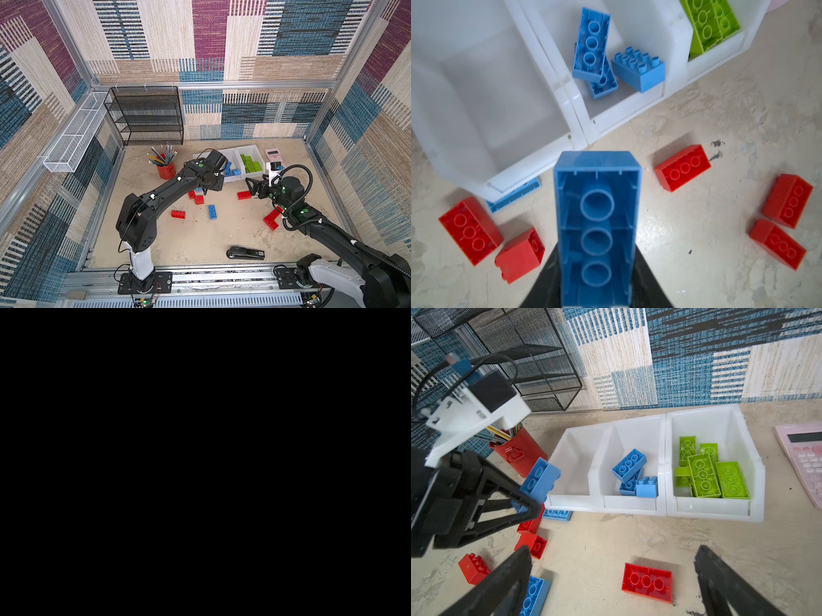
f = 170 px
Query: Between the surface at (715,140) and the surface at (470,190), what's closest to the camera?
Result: the surface at (470,190)
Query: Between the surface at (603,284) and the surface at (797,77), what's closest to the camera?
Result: the surface at (603,284)
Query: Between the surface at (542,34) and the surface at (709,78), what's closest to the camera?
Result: the surface at (542,34)
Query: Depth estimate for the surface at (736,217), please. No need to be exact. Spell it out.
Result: eleven inches
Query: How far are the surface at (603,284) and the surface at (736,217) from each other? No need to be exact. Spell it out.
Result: eleven inches
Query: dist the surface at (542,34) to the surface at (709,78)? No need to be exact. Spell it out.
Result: nine inches
